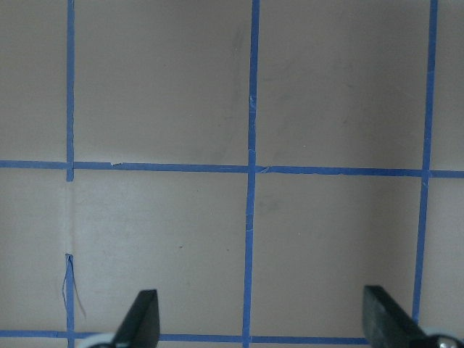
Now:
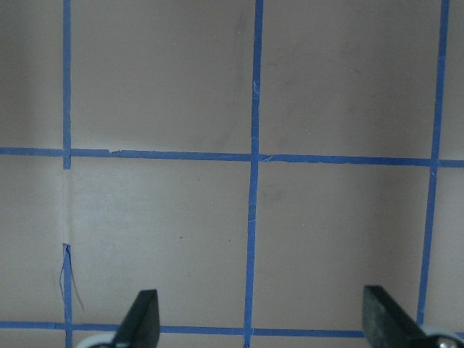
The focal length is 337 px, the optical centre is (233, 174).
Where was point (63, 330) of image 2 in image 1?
[65, 339]
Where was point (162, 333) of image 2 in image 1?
[161, 341]
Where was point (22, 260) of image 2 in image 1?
[26, 270]
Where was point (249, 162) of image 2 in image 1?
[246, 174]
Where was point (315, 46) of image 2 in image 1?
[308, 62]
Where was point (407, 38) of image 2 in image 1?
[397, 53]
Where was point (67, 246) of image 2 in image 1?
[70, 256]
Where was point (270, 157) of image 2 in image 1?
[266, 169]
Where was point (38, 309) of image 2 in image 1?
[40, 318]
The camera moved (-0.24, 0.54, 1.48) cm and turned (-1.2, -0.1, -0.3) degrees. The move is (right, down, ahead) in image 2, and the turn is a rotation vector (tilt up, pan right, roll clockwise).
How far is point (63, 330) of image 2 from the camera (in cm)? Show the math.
Same point in image 1: (65, 339)
Lens distortion: small
Corrected for the turn = (65, 339) rotated by (1.2, 0.1, 0.3) degrees = (67, 329)
Disparity in x = 67 − 63 = 4 px, too small to triangulate
Depth ≈ 46.3 cm
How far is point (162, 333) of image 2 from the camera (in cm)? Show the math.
Same point in image 1: (161, 341)
Lens distortion: small
Corrected for the turn = (161, 341) rotated by (1.2, 0.1, 0.3) degrees = (161, 332)
Disparity in x = 161 − 162 = -1 px, too small to triangulate
Depth ≈ 46.5 cm
